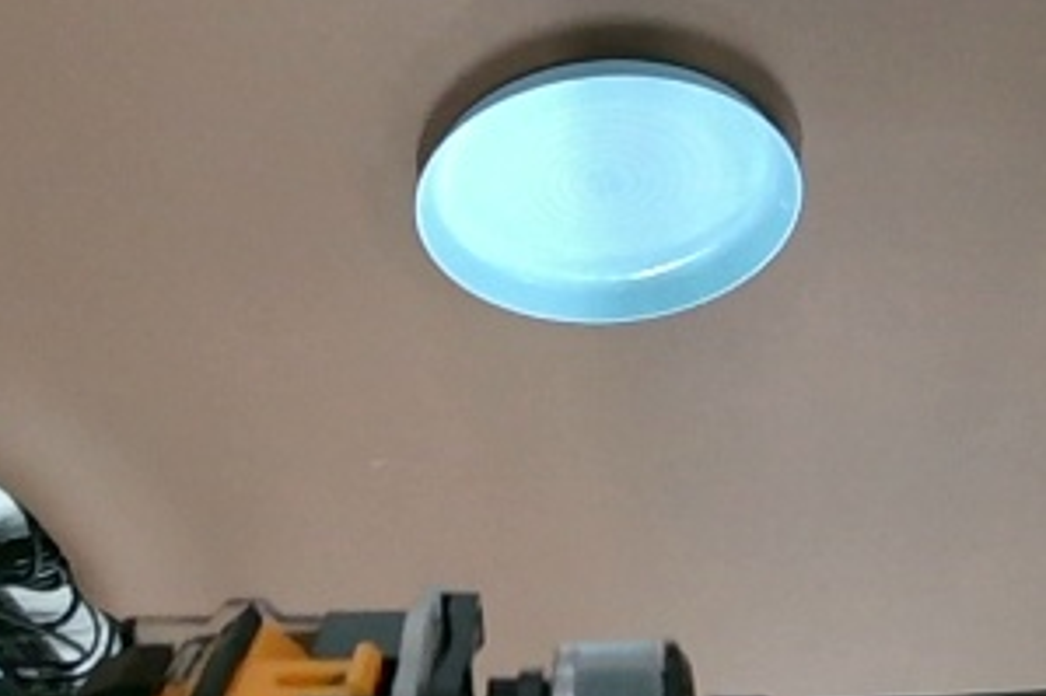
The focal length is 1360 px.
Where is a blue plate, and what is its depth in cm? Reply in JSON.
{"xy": [606, 194], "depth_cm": 67.3}
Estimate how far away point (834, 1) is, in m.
0.580
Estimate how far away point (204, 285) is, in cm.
73.9
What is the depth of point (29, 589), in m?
1.022
